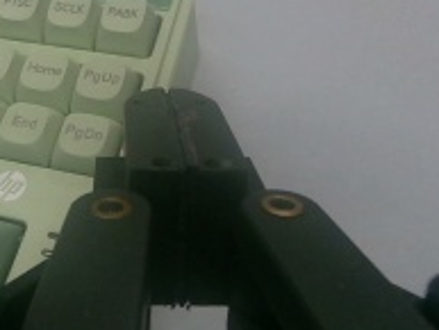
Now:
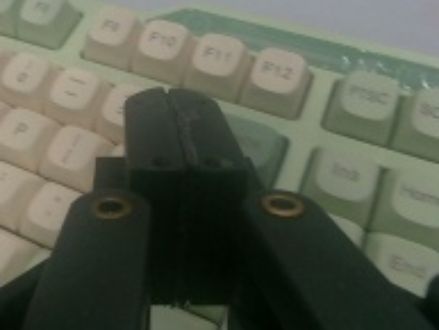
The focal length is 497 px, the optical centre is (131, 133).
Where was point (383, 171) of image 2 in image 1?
[19, 56]
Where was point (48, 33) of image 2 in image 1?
out of view
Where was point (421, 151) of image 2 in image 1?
[60, 40]
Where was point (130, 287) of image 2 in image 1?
on the gripper
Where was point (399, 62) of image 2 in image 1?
out of view
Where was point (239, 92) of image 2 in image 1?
out of view
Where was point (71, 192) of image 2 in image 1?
out of view
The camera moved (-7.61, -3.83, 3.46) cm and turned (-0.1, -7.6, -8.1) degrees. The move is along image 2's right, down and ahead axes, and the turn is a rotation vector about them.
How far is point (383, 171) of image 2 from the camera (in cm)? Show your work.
Same point in image 1: (19, 56)
Lens distortion: small
Corrected for the turn = (19, 56) rotated by (0.1, 7.6, 8.1) degrees = (98, 46)
Shift in x = 98 − 383 = -285 px
Pixels from centre = 98 − 131 = -33 px
Depth = (focal length × move right − pixels from centre × move ahead) / shift = (497 × (-7.61) − (-33) × 3.46) / (-285) = (-3782.17 − (-114.18)) / (-285) = -3667.99 / (-285) = 12.9 cm
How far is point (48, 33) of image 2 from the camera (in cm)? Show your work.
Same point in image 1: out of view, so can't triangulate
Depth ≈ 17.4 cm
